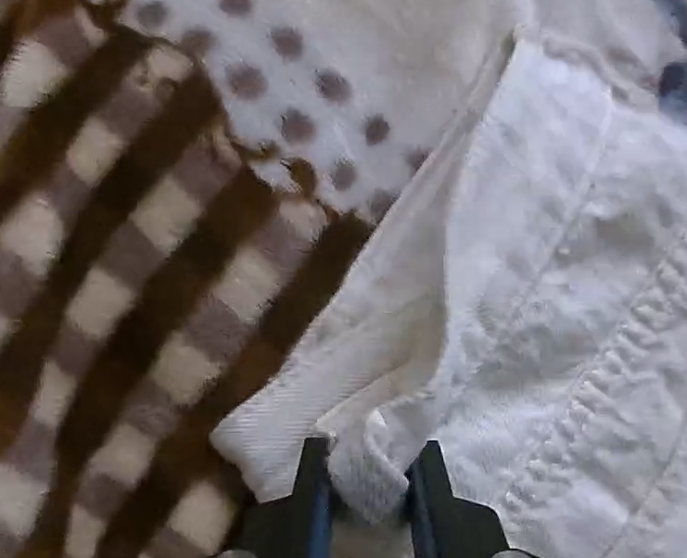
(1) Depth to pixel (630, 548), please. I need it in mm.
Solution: approx. 126 millimetres
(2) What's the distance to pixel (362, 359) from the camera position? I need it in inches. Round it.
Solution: approx. 5 inches
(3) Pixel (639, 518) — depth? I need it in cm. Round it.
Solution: approx. 13 centimetres
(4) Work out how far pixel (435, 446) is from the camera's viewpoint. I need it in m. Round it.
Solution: approx. 0.11 metres
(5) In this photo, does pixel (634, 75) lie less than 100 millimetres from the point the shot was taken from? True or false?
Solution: false
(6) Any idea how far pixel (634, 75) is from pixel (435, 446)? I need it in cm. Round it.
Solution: approx. 15 centimetres
